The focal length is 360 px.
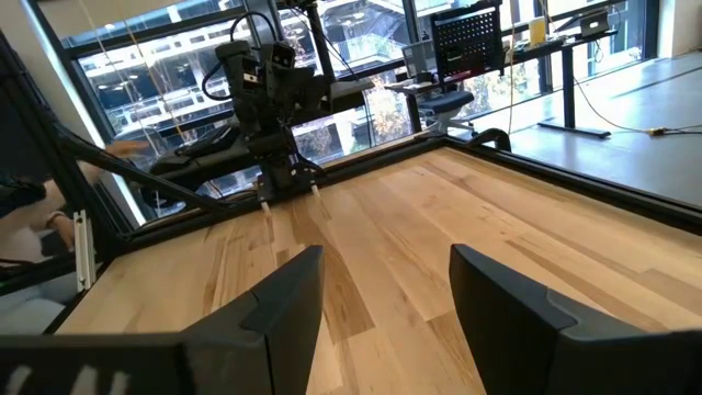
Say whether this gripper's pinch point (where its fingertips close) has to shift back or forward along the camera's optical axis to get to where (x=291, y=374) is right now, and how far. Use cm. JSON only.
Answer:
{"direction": "back", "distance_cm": 3.8}

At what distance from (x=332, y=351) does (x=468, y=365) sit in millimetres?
121

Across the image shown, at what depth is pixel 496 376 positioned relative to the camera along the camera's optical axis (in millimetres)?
78

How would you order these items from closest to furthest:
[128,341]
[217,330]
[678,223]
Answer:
[128,341], [217,330], [678,223]

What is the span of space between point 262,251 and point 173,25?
2671 mm

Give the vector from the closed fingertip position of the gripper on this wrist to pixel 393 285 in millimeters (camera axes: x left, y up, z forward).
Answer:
(-36, -78, 286)

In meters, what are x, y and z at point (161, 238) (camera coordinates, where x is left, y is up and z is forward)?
(0.385, -0.080, 0.717)

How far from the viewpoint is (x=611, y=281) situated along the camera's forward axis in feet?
1.046

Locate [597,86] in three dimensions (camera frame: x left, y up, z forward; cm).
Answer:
(-244.2, 112.4, 348.8)

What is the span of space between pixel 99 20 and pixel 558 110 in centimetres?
366.5

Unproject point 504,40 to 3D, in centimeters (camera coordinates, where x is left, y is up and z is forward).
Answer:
(-101.4, 105.8, 233.9)

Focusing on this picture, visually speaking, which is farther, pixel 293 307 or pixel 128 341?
pixel 293 307

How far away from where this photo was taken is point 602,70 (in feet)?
11.539

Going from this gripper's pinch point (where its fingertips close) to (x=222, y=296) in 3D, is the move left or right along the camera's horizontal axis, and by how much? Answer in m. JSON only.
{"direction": "left", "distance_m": 0.180}

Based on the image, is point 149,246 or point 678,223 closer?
point 678,223

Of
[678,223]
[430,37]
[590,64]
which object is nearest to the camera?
[678,223]

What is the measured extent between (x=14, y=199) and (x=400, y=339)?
69.7cm

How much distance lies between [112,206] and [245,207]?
0.819 ft

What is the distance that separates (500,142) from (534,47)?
215.9 cm

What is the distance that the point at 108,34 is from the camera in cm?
248.0

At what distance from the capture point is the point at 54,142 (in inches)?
23.48

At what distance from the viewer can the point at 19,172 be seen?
1.991 ft

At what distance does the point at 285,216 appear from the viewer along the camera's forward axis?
2.223 feet

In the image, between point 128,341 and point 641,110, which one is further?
point 641,110

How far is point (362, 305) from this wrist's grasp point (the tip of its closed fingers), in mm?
284

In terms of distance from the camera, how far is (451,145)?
0.804m

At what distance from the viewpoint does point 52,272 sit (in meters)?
0.663
